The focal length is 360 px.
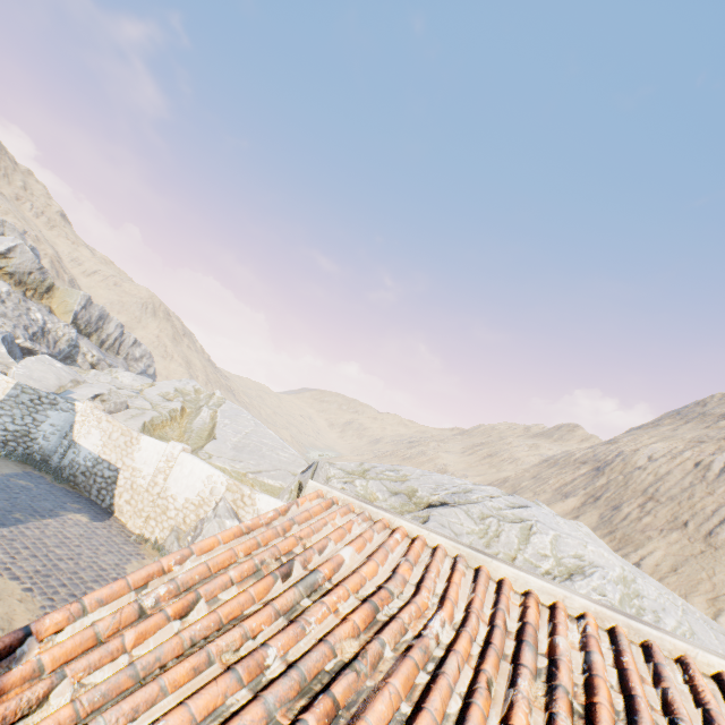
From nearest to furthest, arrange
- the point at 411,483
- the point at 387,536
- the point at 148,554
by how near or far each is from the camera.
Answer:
the point at 387,536
the point at 148,554
the point at 411,483

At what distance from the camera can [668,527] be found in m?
31.9

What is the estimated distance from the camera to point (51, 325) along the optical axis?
96.3 ft

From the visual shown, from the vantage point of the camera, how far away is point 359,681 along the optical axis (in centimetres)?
175

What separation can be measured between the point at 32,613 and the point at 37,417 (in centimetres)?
1265

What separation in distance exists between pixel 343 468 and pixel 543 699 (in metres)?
12.8

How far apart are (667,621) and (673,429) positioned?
6144 centimetres

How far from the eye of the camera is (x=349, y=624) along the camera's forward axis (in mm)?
2039

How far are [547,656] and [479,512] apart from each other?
37.7 ft

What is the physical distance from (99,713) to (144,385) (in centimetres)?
3106

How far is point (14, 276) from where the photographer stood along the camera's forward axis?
1265 inches

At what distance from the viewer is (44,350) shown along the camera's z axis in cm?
2695

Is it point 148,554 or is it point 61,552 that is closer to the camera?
point 61,552

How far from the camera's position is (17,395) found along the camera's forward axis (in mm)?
16469

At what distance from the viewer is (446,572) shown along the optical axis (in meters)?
2.85

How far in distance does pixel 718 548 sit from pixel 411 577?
39.0 meters

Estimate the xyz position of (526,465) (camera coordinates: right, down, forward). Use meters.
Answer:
(33.11, 20.73, 73.31)

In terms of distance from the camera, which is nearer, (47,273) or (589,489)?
(47,273)

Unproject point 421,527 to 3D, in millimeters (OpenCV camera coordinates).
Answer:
(556, 1542, 3391)

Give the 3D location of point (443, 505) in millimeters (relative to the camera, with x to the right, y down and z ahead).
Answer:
(2889, 5111, 12930)

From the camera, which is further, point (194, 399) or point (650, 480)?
point (650, 480)

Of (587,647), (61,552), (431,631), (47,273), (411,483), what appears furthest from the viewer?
(47,273)

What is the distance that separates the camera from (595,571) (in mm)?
10961
